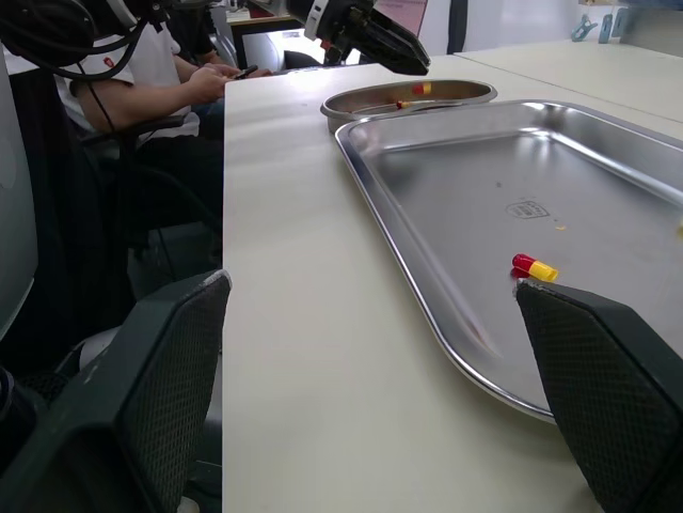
(1) What depth does the camera see the spot at (248,111) at? No need to be exact.
Solution: 52 centimeters
(2) The spot at (432,120) vs the seated person at (161,75), which is nearer the lens?
Solution: the spot at (432,120)
(3) Guess how far the spot at (360,19) is from the lens. No need to be exact.
Solution: 37 centimeters
(4) Estimate the distance that separates the spot at (609,257) and the seated person at (161,75). No need to be exact.
Solution: 106 centimeters
(5) Which one is farther, camera-wise: the spot at (486,73) or the spot at (404,481)?
Solution: the spot at (486,73)
